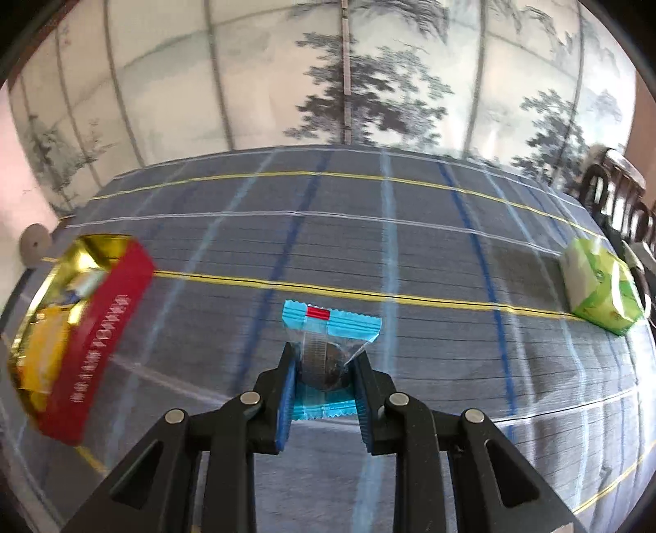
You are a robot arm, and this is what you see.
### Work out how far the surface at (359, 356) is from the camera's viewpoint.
about 103 millimeters

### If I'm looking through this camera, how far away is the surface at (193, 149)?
about 893 millimeters

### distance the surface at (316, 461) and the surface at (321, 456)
about 5 millimeters

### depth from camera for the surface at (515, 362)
about 158 millimeters

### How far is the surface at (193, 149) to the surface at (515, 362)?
about 1232 millimeters

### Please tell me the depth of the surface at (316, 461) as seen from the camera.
about 130 millimeters

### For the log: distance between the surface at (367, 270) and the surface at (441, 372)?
about 112 millimeters

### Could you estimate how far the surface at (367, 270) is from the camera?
about 230 millimeters

